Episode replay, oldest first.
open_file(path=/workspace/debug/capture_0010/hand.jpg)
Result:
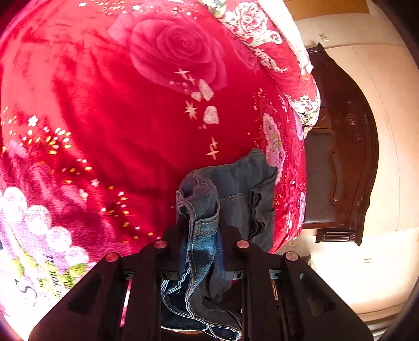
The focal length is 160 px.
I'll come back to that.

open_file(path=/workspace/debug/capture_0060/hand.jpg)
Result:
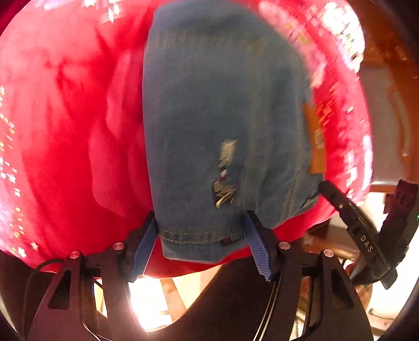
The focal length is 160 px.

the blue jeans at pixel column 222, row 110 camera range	10 cm.
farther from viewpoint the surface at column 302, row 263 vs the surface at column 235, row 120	The surface at column 235, row 120.
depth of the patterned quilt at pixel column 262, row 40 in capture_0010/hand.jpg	39 cm.
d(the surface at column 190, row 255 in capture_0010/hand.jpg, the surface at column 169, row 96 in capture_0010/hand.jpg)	21 cm.
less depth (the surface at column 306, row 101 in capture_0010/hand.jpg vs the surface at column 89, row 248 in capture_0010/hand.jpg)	The surface at column 89, row 248 in capture_0010/hand.jpg.
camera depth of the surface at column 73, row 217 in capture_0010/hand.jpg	12 cm.
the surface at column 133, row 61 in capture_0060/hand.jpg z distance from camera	11 cm.
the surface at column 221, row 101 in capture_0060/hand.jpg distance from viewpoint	10 cm.
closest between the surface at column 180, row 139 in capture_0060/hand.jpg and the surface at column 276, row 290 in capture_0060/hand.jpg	The surface at column 276, row 290 in capture_0060/hand.jpg.
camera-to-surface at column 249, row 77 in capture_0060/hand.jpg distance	10 cm.
